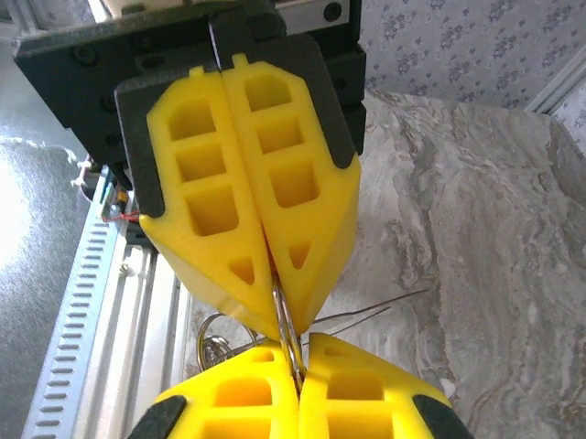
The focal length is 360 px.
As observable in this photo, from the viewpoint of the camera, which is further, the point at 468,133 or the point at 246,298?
the point at 468,133

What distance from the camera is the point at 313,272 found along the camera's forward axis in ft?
0.24

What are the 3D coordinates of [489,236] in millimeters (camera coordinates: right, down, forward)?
(296, 25, 539)

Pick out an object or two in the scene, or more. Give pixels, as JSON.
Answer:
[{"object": "keyring", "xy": [286, 334]}]

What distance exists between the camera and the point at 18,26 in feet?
1.88

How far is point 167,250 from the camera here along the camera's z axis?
0.08 m

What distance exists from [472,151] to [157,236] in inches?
26.67

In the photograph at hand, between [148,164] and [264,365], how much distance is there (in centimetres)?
5.1

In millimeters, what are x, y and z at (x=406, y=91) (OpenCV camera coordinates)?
(241, -274, 762)

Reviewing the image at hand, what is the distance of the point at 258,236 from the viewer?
76 millimetres

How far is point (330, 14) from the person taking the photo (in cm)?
11.5

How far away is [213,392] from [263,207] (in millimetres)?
38

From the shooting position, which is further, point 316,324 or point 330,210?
point 316,324

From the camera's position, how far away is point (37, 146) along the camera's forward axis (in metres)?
0.46

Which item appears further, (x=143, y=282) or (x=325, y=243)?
(x=143, y=282)

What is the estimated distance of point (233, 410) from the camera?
0.197ft

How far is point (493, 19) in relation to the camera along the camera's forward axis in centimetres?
63.8
